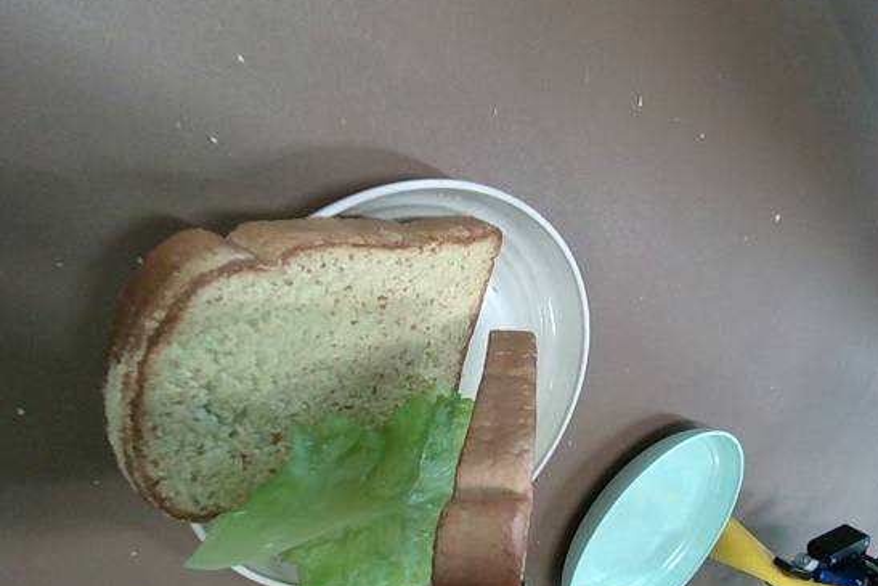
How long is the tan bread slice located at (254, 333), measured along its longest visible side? Looks like 14.5 cm.
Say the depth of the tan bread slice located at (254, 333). Estimated at 18.8 cm.
